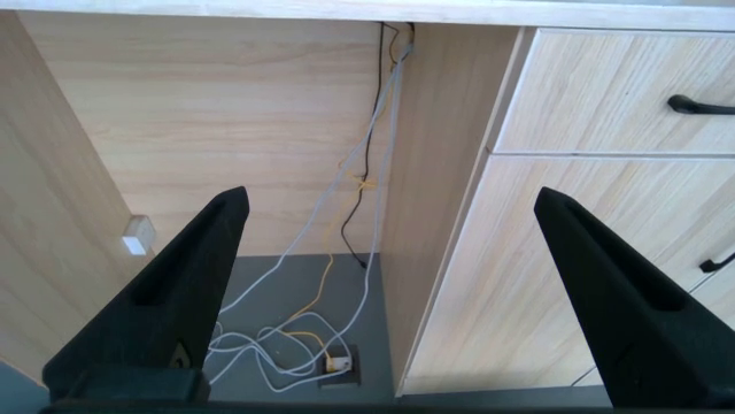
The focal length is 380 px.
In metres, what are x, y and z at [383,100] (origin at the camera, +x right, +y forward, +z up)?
(0.032, 0.881, 0.282)

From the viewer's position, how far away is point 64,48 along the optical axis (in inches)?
30.88

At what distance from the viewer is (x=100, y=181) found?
969 millimetres

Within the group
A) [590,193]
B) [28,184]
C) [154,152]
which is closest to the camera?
[590,193]

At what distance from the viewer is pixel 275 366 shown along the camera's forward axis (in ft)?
3.526

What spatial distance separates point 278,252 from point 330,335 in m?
0.334

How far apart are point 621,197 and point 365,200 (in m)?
0.736

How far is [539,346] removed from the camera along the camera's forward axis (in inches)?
30.58

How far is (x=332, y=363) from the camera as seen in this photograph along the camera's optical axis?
42.64 inches

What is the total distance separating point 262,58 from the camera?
0.817 m

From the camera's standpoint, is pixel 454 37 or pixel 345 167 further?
pixel 345 167

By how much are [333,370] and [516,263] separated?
0.690 metres

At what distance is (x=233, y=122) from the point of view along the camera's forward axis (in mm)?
926

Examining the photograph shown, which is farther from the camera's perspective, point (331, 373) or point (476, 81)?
point (331, 373)

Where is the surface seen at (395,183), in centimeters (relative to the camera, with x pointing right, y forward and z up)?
(6.4, 93.9, 9.8)

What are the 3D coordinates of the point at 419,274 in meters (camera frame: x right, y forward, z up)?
(0.094, 0.720, -0.093)

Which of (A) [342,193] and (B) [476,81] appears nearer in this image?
(B) [476,81]

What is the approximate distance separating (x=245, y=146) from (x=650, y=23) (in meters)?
0.856

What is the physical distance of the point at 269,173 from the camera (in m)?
1.042

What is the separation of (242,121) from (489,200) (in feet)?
2.230

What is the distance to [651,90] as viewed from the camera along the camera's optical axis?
36.3 centimetres

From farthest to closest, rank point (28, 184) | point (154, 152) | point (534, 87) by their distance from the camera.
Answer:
1. point (154, 152)
2. point (28, 184)
3. point (534, 87)

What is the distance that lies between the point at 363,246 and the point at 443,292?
2.259 ft
